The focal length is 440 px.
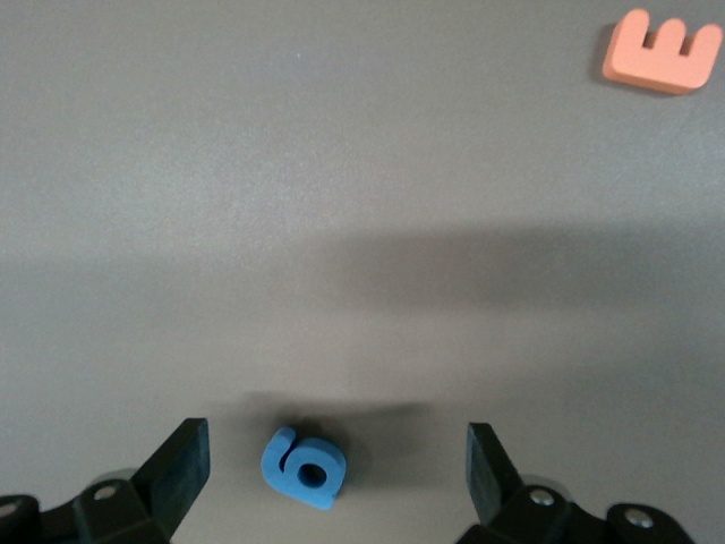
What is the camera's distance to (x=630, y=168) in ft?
0.511

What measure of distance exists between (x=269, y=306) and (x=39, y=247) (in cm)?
9.8

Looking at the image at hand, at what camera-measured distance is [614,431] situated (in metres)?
0.167

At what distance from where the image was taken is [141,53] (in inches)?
6.49

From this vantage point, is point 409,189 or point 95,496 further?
point 409,189

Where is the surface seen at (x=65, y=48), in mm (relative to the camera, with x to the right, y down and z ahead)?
(-115, -88, 167)

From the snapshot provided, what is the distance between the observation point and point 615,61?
0.145m

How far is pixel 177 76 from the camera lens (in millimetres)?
165

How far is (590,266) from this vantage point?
6.32 inches

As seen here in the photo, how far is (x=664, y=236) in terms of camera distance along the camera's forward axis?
157 mm

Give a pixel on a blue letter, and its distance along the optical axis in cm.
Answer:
(304, 467), 17.6 cm

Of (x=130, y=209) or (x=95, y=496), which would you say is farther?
(x=130, y=209)

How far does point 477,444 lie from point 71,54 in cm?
20.3

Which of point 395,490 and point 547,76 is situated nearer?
point 547,76

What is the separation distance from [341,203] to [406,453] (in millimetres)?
102

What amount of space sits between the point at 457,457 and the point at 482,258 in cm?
7.9

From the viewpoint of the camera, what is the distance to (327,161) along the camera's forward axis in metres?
0.164

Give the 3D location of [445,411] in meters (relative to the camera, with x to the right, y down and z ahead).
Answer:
(0.031, 0.053, 0.171)
